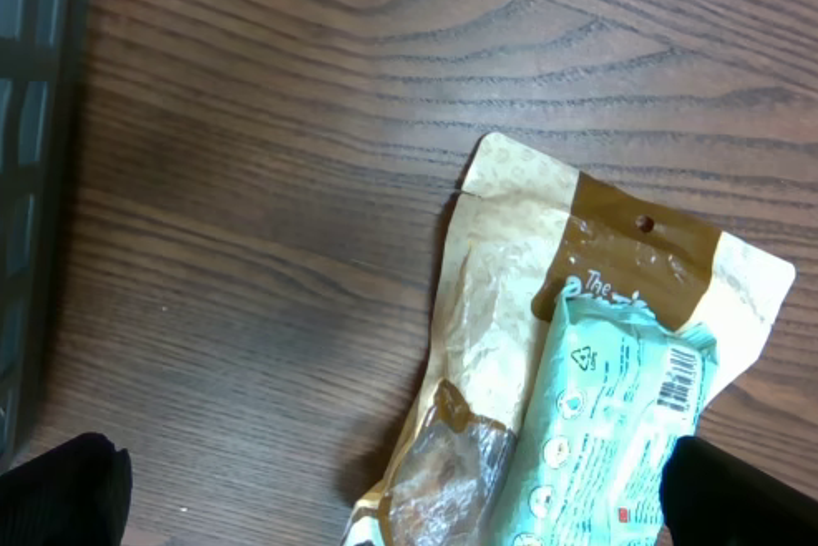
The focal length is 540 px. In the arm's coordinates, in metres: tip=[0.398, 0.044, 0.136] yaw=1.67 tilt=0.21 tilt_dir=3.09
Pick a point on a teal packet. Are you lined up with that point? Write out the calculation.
Teal packet: at (628, 372)
Going straight down, the gripper lands at: (365, 271)
Gap right in the picture ~ 0.100 m
Gap up in the picture ~ -0.029 m
Picture right, in the arm's axes = (cos(yaw), sin(yaw)) = (cos(1.67), sin(1.67)) = (-0.099, 0.995)
Picture up, in the arm's axes = (-sin(yaw), cos(yaw)) = (-0.995, -0.099)
Move = gap right * picture right + gap up * picture up = 0.100 * (-0.099, 0.995) + (-0.029) * (-0.995, -0.099) = (0.019, 0.102) m
Target = tip + move = (0.398, 0.044) + (0.019, 0.102) = (0.417, 0.146) m
Length of the move = sqrt(0.019**2 + 0.102**2) = 0.104 m
Lined up (within 0.02 m)? 0.104 >= 0.02, so no
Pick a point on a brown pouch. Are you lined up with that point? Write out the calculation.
Brown pouch: at (550, 231)
Going straight down, the gripper lands at: (365, 271)
Gap right in the picture ~ 0.072 m
Gap up in the picture ~ 0.021 m
Picture right, in the arm's axes = (cos(yaw), sin(yaw)) = (cos(1.67), sin(1.67)) = (-0.099, 0.995)
Picture up, in the arm's axes = (-sin(yaw), cos(yaw)) = (-0.995, -0.099)
Move = gap right * picture right + gap up * picture up = 0.072 * (-0.099, 0.995) + 0.021 * (-0.995, -0.099) = (-0.028, 0.070) m
Target = tip + move = (0.398, 0.044) + (-0.028, 0.070) = (0.370, 0.114) m
Length of the move = sqrt((-0.028)**2 + 0.070**2) = 0.075 m
Lined up (within 0.02 m)? 0.075 >= 0.02, so no
